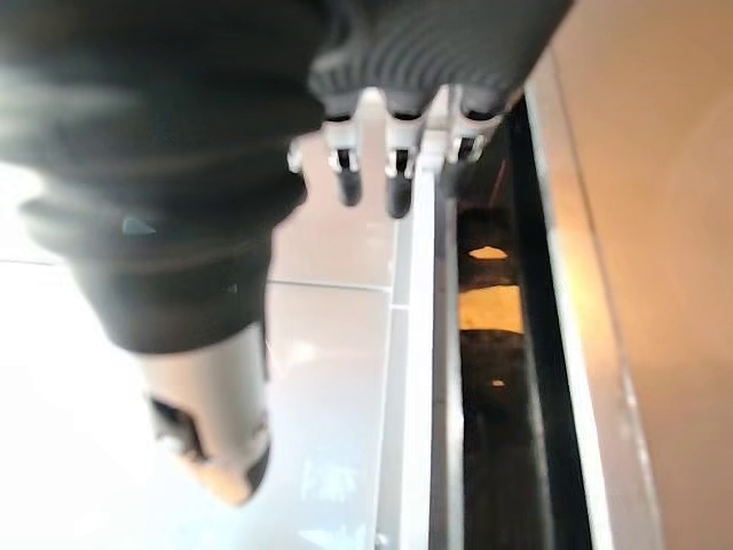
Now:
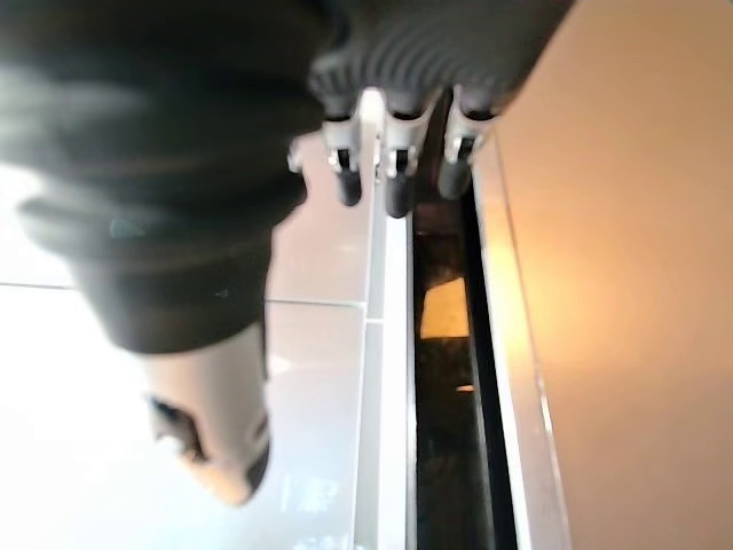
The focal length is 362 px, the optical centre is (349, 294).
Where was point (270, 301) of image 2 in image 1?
[288, 284]
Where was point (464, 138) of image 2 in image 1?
on the gripper
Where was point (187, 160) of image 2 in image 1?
on the gripper
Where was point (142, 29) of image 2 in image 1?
on the gripper
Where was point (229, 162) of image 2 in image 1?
on the gripper
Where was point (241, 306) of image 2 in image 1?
on the gripper
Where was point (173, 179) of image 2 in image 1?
on the gripper
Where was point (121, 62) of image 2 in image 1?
on the gripper
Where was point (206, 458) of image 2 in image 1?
on the gripper
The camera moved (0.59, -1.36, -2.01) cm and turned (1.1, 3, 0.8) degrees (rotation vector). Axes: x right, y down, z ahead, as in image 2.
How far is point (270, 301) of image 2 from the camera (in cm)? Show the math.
Match in image 1: (288, 284)
Lens distortion: small
Corrected for the turn = (288, 284) rotated by (-1.1, -3, -0.8) degrees = (268, 292)
Shift in y = 292 - 301 = -9 px, too small to triangulate
Estimated depth ≈ 53.5 cm
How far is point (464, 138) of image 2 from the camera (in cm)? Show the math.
Match in image 1: it moves with the camera, so can't triangulate
Estimated depth ≈ 13.2 cm
